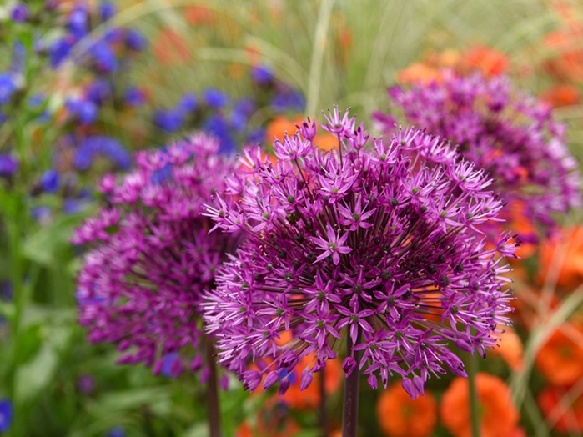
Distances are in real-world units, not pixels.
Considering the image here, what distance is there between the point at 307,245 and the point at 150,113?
272 centimetres

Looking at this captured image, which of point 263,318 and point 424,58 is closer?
point 263,318

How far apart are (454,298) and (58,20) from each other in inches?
64.3

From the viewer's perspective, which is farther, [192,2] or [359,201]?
[192,2]

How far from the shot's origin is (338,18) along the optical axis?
129 inches

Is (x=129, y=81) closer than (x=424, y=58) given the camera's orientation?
No

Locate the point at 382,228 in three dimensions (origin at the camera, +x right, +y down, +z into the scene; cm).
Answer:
(12, 1, 93)

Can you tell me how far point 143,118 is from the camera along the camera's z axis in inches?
139

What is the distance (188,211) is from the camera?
1153 millimetres

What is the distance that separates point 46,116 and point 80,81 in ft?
3.86

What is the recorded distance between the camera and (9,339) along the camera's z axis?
2.16 m

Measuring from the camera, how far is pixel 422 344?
881 millimetres

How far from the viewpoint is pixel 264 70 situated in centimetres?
301

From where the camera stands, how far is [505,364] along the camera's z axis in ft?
8.15

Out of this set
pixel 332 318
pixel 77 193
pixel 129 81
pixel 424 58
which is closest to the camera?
pixel 332 318

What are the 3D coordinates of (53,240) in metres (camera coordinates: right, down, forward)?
(-0.64, 0.06, 1.98)

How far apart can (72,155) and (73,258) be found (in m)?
0.56

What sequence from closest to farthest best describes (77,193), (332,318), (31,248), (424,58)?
(332,318) → (31,248) → (77,193) → (424,58)

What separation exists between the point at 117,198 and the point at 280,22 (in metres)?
2.32

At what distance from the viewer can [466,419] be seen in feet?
6.25

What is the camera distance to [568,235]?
2.32 metres

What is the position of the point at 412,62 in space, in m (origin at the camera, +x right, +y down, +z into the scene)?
(0.54, -0.70, 3.23)

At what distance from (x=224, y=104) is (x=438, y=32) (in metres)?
1.44
